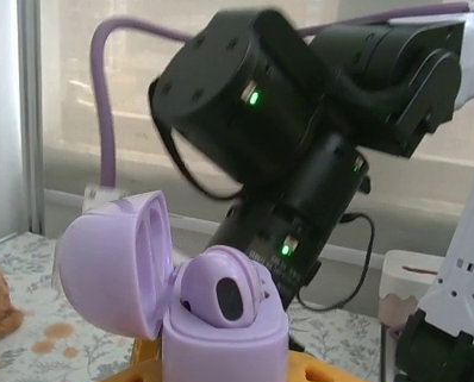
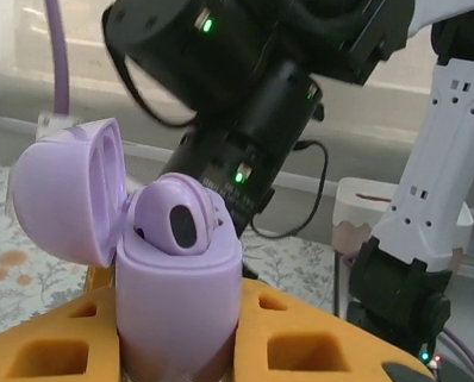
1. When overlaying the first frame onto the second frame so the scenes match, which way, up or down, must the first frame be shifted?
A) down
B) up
B
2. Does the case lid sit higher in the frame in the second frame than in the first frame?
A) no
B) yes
B
